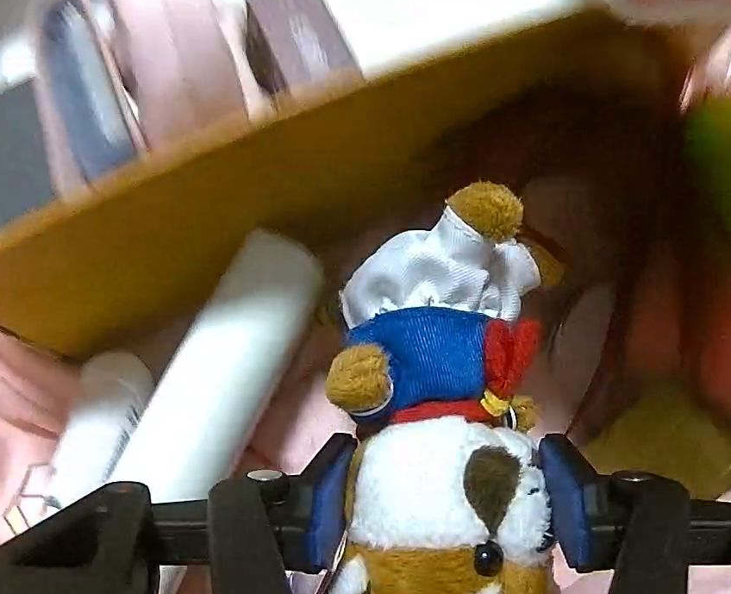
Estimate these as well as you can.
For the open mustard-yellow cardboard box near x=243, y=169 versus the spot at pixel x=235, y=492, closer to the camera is the spot at pixel x=235, y=492.
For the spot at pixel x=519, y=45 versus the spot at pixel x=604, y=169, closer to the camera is the spot at pixel x=519, y=45.
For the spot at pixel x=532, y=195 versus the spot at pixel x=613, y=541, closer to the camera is the spot at pixel x=613, y=541.
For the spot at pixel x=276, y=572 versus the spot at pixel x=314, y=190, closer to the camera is the spot at pixel x=276, y=572.
